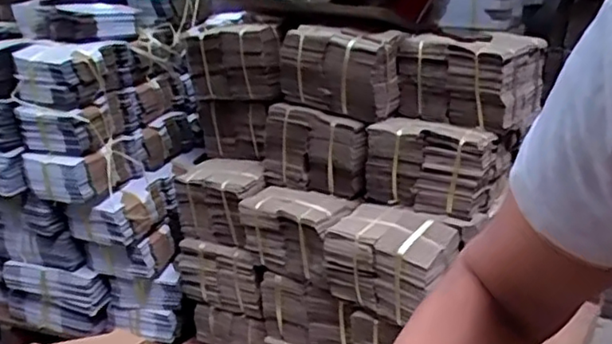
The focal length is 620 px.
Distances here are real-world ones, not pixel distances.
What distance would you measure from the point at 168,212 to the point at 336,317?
58.7 centimetres

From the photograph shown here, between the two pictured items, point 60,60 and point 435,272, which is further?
point 60,60

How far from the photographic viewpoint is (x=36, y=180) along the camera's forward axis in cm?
159.1

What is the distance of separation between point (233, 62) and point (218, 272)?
55.1 cm

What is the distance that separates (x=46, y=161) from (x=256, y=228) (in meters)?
0.578

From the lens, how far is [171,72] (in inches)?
75.62

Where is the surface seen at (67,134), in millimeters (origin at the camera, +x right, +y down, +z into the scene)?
(-604, -94, 1576)

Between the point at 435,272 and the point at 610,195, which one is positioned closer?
the point at 610,195

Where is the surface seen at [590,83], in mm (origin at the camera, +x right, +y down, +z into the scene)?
(130, -41, 285)

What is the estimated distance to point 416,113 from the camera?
143.1cm

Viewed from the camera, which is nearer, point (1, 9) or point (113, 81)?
point (113, 81)

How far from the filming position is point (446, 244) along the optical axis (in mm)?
1216

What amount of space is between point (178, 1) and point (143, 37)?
331 mm

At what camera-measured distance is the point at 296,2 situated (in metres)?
1.532

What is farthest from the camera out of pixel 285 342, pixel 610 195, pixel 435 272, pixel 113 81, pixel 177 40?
pixel 177 40

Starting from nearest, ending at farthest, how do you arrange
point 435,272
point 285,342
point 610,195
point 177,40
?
1. point 610,195
2. point 435,272
3. point 285,342
4. point 177,40

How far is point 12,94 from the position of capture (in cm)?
157.0

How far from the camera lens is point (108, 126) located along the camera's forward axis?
5.432 feet

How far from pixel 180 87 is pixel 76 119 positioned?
46.7 centimetres

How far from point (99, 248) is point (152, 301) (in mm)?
215

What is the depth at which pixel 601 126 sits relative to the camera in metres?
0.283

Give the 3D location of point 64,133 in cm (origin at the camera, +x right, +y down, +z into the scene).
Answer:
(-61.0, -9.8, 157.6)

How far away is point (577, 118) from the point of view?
29.7 cm
